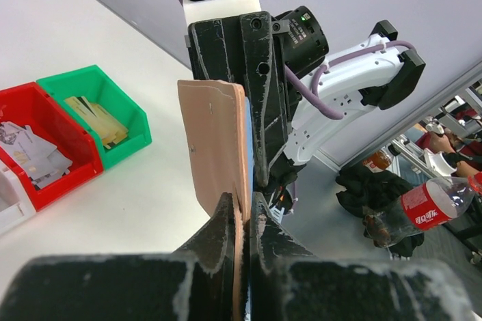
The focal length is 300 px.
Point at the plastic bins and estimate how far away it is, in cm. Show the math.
Location: (127, 147)
Endpoints: (71, 72), (134, 152)
Apparent span = √((134 − 71)² + (152 − 72)²) = 102 px
Actual span ≈ 18.4 cm
Distance = focal length × actual span / apparent span = 300 × 18.4 / 102 = 54.1 cm
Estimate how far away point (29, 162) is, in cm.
46.4
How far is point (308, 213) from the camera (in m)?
0.783
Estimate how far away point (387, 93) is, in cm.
47.1
